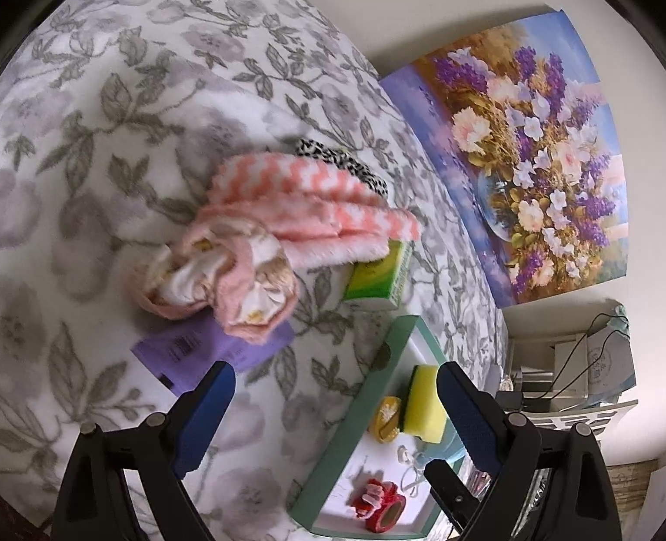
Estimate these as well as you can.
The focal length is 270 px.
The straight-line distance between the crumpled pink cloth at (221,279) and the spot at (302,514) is 0.190 meters.
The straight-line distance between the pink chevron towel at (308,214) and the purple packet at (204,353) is 0.102 meters.
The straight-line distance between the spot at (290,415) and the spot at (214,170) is 0.187 meters.
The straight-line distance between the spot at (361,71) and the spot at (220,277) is 0.404 meters.
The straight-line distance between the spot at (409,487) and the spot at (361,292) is 0.268 meters.
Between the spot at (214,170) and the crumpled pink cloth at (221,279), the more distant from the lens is the spot at (214,170).
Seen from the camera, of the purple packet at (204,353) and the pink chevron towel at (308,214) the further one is the pink chevron towel.
